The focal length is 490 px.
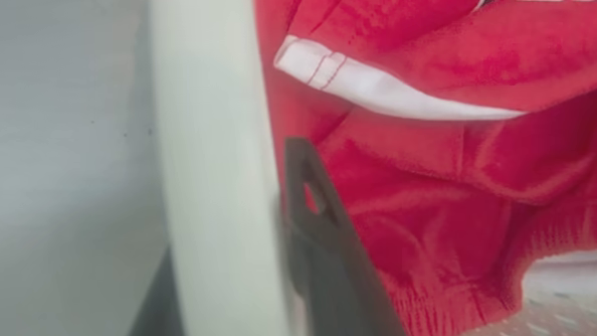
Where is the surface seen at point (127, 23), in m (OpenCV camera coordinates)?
(-0.069, -0.058, 0.192)

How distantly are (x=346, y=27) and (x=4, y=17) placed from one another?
130 millimetres

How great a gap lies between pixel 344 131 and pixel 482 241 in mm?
66

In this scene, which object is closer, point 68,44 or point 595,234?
point 595,234

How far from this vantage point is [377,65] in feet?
0.546

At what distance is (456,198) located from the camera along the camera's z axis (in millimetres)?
187

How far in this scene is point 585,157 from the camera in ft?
0.545

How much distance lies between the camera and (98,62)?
192 mm

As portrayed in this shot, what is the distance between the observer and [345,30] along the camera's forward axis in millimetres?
173

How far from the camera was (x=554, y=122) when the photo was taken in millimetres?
171

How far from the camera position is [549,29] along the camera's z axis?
15.8cm

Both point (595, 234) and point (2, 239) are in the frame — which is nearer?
point (595, 234)

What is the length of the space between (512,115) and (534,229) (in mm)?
41

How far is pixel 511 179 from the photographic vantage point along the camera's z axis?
6.95 inches

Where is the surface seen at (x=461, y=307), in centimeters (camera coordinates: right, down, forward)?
(5.9, 5.1, 19.0)

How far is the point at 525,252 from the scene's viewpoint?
7.01 inches

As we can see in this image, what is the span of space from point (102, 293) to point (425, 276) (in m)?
0.130

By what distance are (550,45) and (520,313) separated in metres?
0.102

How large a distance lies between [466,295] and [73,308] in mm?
156

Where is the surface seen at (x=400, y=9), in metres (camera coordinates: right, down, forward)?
(0.036, -0.056, 0.172)
